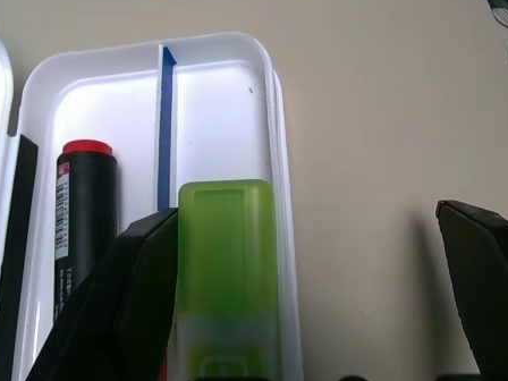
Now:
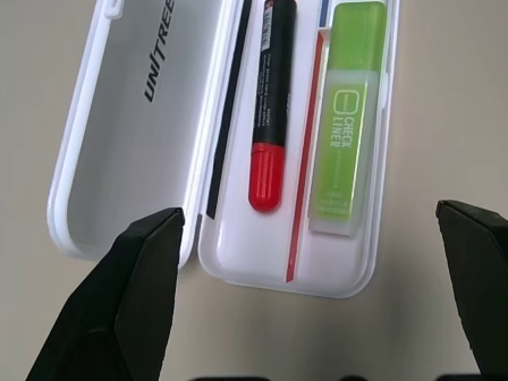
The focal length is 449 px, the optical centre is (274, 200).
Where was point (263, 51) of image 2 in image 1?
[59, 261]
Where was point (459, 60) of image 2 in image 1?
[396, 249]
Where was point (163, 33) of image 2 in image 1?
out of view
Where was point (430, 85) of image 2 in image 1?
[357, 296]
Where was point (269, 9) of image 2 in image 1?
[64, 178]
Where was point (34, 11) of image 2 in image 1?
out of view
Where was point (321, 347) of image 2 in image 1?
out of view
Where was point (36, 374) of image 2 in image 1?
on the gripper
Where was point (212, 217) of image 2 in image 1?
out of view
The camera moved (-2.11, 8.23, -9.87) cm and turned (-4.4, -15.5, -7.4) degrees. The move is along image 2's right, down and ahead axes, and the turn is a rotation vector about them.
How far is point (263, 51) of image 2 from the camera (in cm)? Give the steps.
Same point in image 1: (59, 261)
Lens distortion: small
Without the rotation = (59, 261) rotated by (4.4, 15.5, 7.4) degrees = (191, 204)
Shift in y = 204 − 51 = 153 px
Pixels from centre = 204 − 200 = 4 px
Depth = (focal length × move down − pixels from centre × move ahead) ÷ shift = (449 × 8.23 − 4 × (-9.87)) ÷ 153 = (3695.27 − (-39.48)) ÷ 153 = 3734.75 ÷ 153 = 24.4 cm
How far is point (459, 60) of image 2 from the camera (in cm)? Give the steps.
Same point in image 1: (396, 249)
Lens distortion: small
Without the rotation = (396, 249) rotated by (4.4, 15.5, 7.4) degrees = (532, 243)
Shift in y = 243 − 60 = 183 px
Pixels from centre = 243 − 200 = 43 px
Depth = (focal length × move down − pixels from centre × move ahead) ÷ shift = (449 × 8.23 − 43 × (-9.87)) ÷ 183 = (3695.27 − (-424.41)) ÷ 183 = 4119.68 ÷ 183 = 22.5 cm
